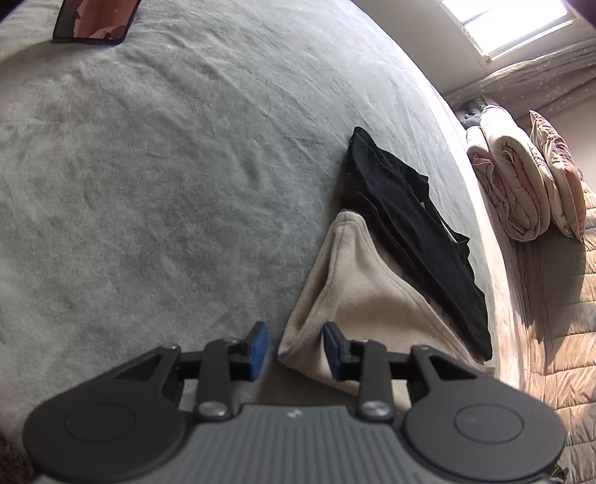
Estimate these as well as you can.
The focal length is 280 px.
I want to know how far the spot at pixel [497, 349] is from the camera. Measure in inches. Its depth is about 19.6 in.
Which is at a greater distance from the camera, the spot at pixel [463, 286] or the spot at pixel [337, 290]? I'd go with the spot at pixel [463, 286].
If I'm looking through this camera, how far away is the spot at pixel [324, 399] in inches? Its depth is about 6.9 in.
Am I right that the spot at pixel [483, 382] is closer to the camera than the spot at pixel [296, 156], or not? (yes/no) yes
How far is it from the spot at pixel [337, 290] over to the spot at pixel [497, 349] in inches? Estimated: 22.8 in.
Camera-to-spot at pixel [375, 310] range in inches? Approximately 7.6 in.
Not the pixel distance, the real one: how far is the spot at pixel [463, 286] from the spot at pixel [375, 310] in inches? About 11.0 in, straight-line.
